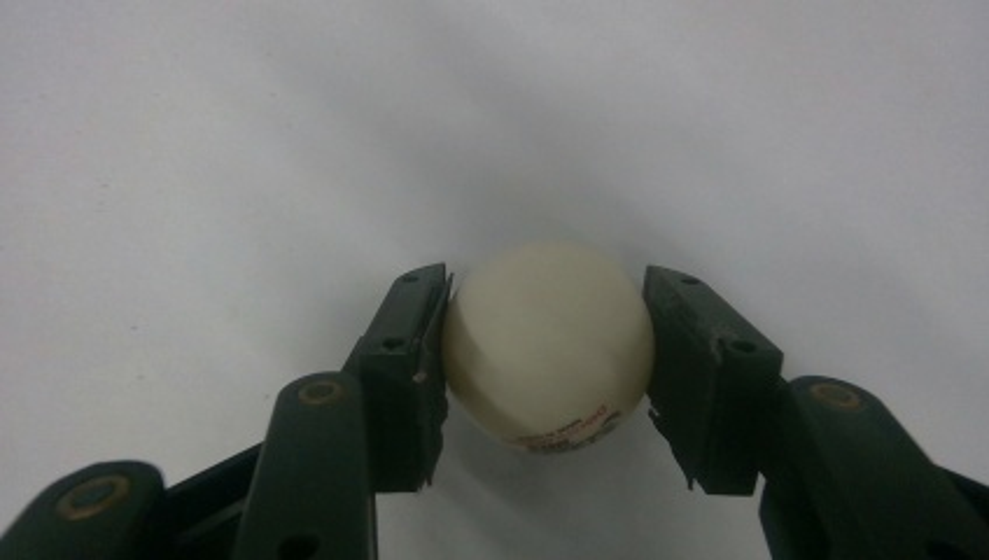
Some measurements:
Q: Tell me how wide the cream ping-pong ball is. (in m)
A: 0.030 meters.
